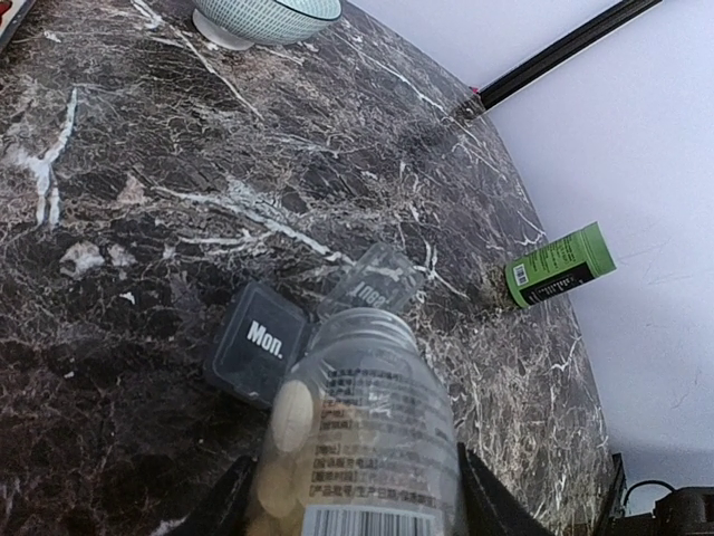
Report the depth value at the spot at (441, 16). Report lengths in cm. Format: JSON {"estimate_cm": 49}
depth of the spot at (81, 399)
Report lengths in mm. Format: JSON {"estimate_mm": 96}
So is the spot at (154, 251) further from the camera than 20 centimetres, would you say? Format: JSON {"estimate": false}
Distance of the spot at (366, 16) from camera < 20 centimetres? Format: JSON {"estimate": false}
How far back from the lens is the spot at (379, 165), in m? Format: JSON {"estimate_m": 0.27}
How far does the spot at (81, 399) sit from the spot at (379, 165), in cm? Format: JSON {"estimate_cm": 24}
